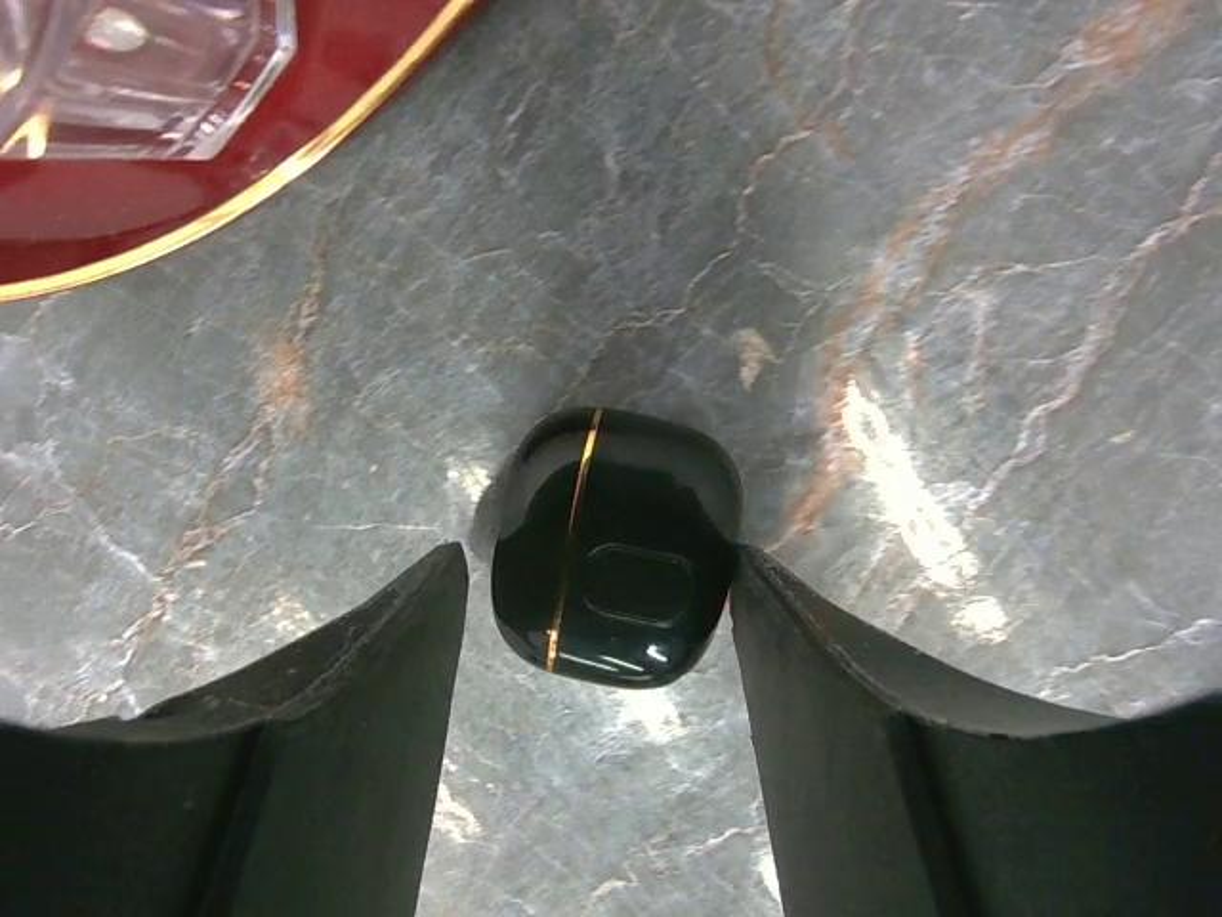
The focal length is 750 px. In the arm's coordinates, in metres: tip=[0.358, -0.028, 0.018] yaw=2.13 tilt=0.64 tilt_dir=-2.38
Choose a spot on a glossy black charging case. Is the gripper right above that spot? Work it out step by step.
Glossy black charging case: at (621, 505)
Where the gripper would land: (597, 564)
Error right in the image ≈ 0.007 m
Error up in the image ≈ 0.017 m
Image right, in the arm's axes = (cos(yaw), sin(yaw)) = (cos(2.13), sin(2.13)) = (-0.531, 0.848)
Image up, in the arm's axes = (-sin(yaw), cos(yaw)) = (-0.848, -0.531)
Move = error right · image right + error up · image up = 0.007 · (-0.531, 0.848) + 0.017 · (-0.848, -0.531) = (-0.018, -0.003) m
Goal = tip + move = (0.358, -0.028) + (-0.018, -0.003) = (0.340, -0.031) m
Length of the move = √((-0.018)² + (-0.003)²) = 0.018 m
Lined up (within 0.02 m)? 0.018 < 0.02, so yes
